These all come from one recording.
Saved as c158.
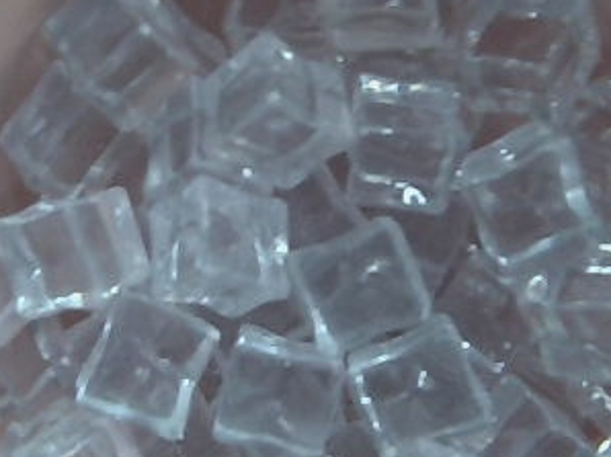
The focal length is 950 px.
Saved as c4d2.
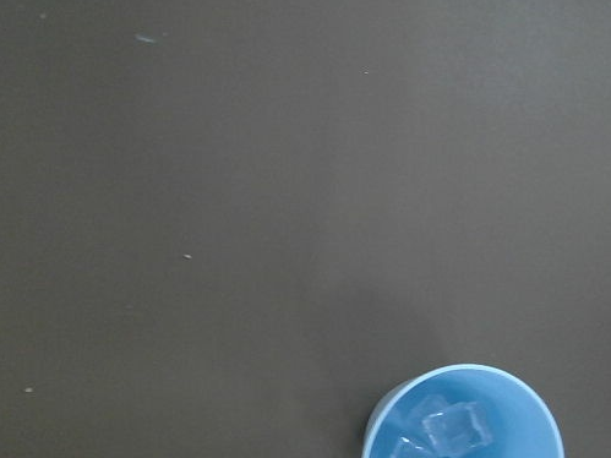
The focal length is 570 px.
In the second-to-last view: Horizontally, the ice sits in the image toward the left.
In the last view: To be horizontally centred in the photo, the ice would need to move left.
